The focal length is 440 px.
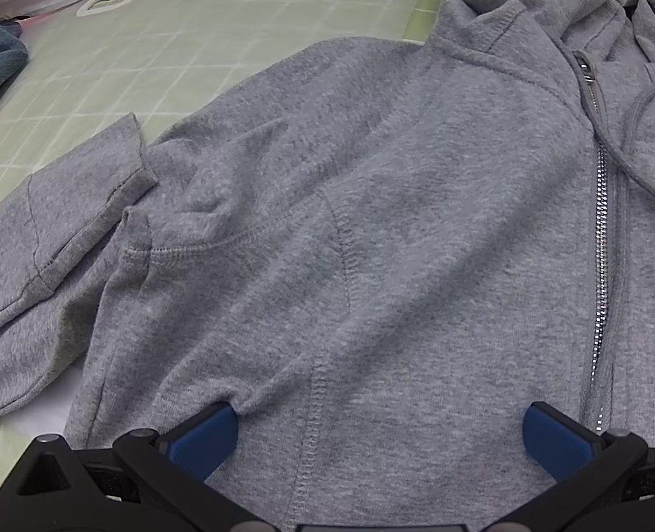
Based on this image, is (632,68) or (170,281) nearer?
(170,281)

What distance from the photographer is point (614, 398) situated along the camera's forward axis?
0.412 feet

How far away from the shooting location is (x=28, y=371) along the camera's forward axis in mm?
162

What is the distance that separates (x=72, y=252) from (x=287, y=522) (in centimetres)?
14.9

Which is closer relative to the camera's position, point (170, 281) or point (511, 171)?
point (170, 281)

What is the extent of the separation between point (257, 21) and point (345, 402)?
27.8 centimetres

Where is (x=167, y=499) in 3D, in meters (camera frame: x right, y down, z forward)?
(-0.030, 0.041, 0.066)

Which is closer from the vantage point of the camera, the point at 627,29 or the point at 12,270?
the point at 12,270

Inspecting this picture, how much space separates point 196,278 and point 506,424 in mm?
115

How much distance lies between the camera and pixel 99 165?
196 mm

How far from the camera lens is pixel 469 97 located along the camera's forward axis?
0.600ft

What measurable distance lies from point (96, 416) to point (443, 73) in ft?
0.714

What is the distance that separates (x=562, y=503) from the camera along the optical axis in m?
0.058

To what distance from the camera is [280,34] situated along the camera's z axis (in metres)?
0.270

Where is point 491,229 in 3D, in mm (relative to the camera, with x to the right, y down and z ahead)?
(60, -14, 151)

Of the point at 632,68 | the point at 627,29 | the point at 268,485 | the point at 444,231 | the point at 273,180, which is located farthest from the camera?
the point at 627,29

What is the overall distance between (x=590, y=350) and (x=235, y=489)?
13.4 cm

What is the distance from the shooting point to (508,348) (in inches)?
5.50

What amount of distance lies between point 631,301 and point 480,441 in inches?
3.33

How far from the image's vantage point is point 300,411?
0.433ft

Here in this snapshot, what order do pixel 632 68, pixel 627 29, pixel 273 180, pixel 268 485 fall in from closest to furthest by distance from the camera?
pixel 268 485, pixel 273 180, pixel 632 68, pixel 627 29

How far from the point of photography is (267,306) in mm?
149

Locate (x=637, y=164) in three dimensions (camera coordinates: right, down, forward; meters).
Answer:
(0.143, -0.052, 0.162)
